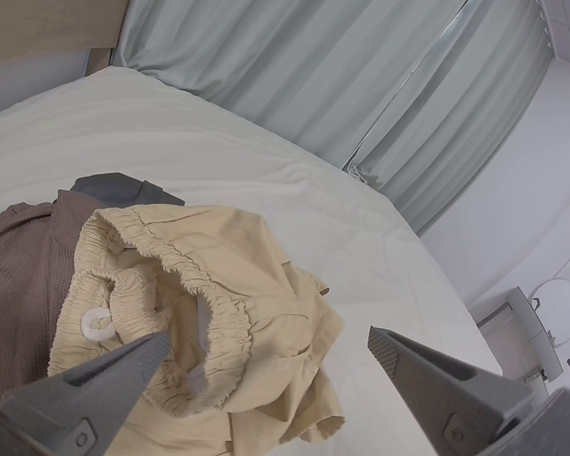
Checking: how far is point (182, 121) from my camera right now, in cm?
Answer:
55.1 cm
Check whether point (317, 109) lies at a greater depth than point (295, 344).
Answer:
yes
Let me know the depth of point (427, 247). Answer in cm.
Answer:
203.4 cm
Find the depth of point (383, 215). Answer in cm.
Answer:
111.1 cm
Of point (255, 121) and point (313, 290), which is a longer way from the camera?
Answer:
point (255, 121)
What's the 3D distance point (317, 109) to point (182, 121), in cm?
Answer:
78.8 cm
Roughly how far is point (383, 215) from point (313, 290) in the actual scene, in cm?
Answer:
98.8 cm
